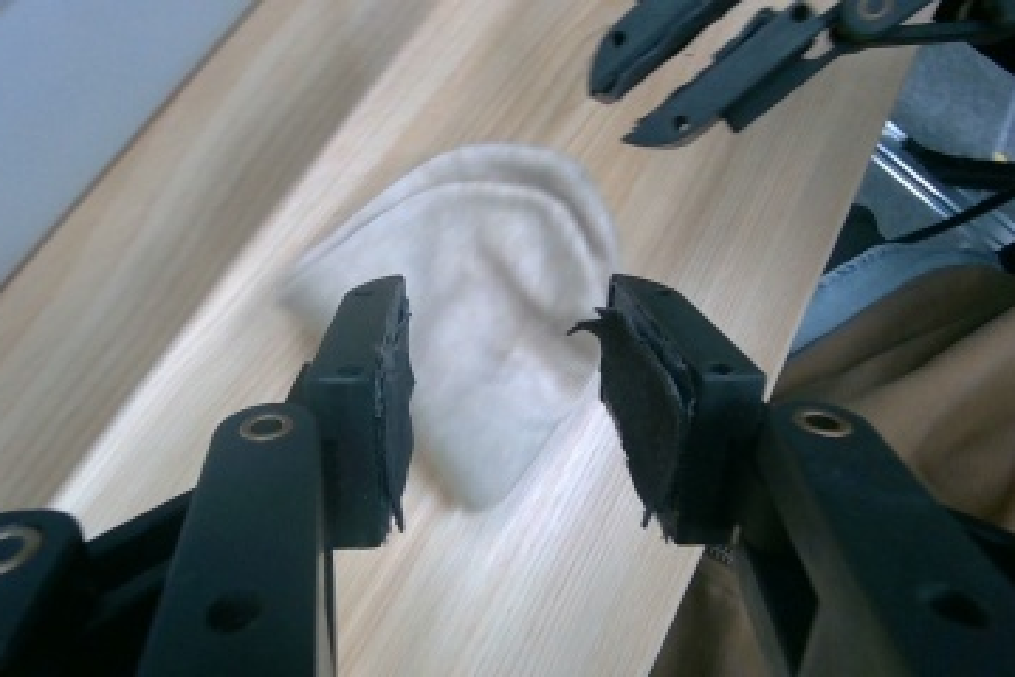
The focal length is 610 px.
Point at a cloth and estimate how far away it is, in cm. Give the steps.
Location: (489, 227)
Edges: (390, 187), (579, 400)
Size in the image = sqrt((579 - 390)^2 + (400 - 187)^2) = 285 px
Physical size ≈ 9.3 cm
Depth = focal length * physical size / size in the image = 610 * 9.3 / 285 = 19.9 cm
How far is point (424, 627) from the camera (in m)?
0.177
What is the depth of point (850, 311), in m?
0.289
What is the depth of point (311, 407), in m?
0.080
